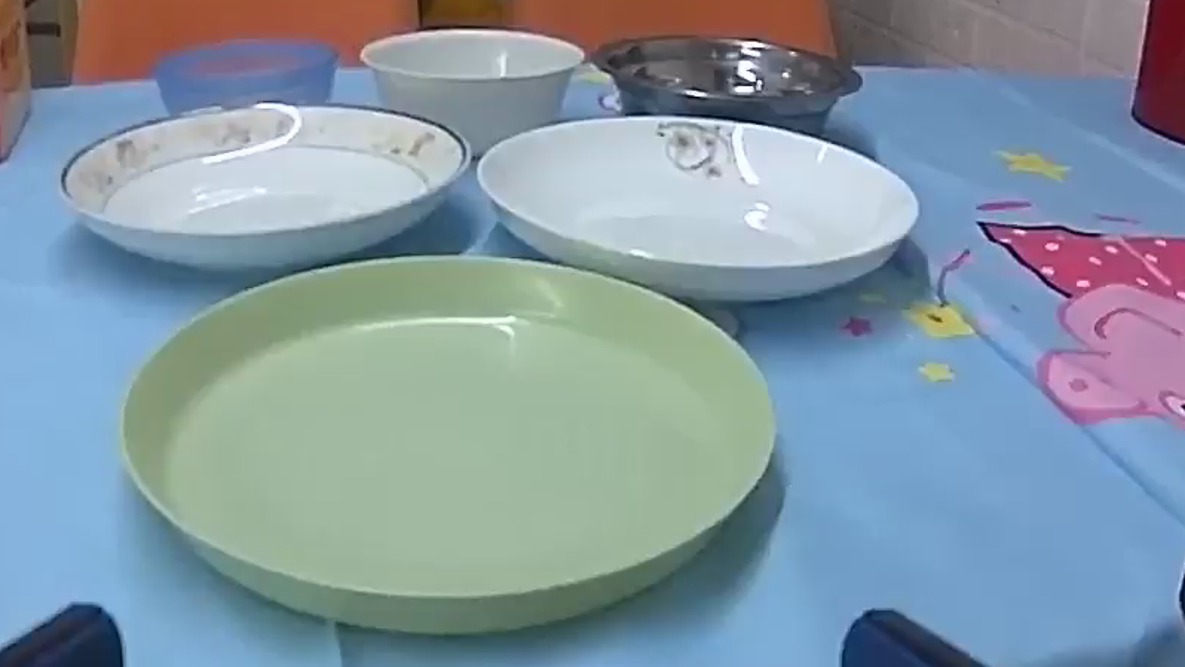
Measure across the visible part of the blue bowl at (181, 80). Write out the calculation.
True size: about 9.4 cm
Edges: (157, 81), (336, 67)
Size in the image = sqrt((336 - 157)^2 + (81 - 67)^2) = 180 px
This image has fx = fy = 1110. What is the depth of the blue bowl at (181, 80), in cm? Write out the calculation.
Depth = focal length * true size / size in the image = 1110 * 9.4 / 180 = 58.0 cm
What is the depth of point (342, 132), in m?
0.53
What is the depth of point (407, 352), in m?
0.36
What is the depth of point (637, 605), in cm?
25.6
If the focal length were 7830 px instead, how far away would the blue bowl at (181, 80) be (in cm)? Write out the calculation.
Depth = focal length * true size / size in the image = 7830 * 9.4 / 180 = 408.9 cm
